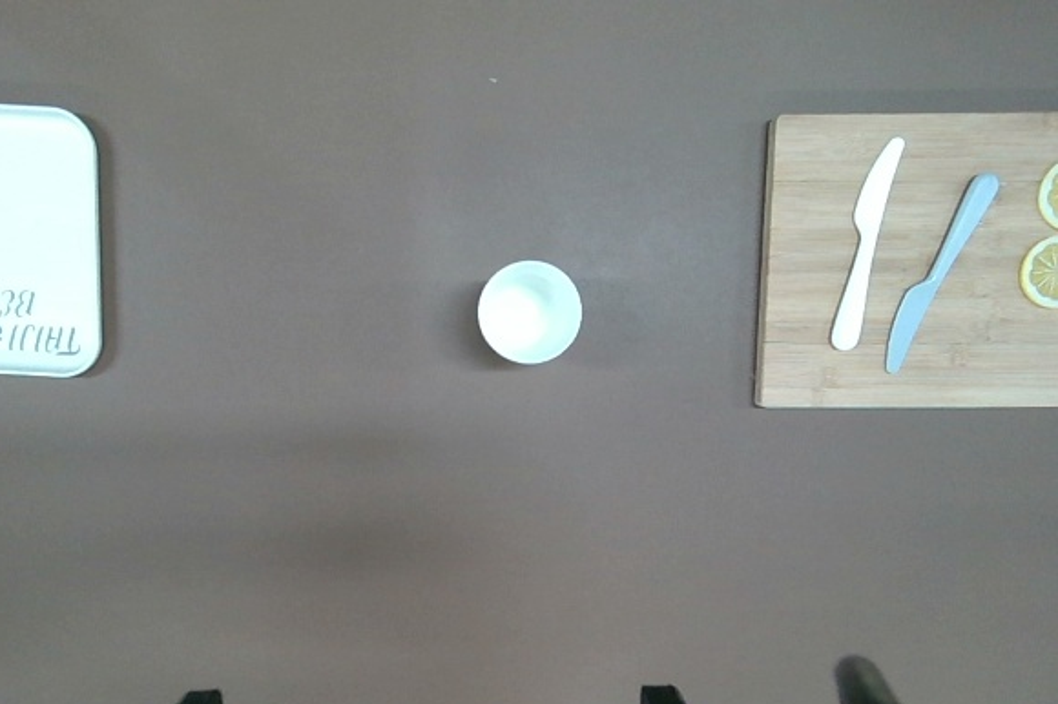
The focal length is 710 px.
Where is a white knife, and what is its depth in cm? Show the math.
Location: (872, 196)
Edges: (839, 349), (887, 145)
Size in the image = √((887 − 839)² + (349 − 145)²) = 210 px
True size ≈ 16.7 cm
Depth = focal length × true size / size in the image = 710 × 16.7 / 210 = 56.5 cm
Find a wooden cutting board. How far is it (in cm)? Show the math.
Location: (982, 351)
Edges: (906, 115), (906, 405)
Size in the image = 405 − 115 = 290 px
True size ≈ 23.7 cm
Depth = focal length × true size / size in the image = 710 × 23.7 / 290 = 58.0 cm
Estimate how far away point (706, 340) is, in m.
0.608
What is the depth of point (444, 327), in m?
0.607
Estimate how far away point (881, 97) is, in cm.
57.6
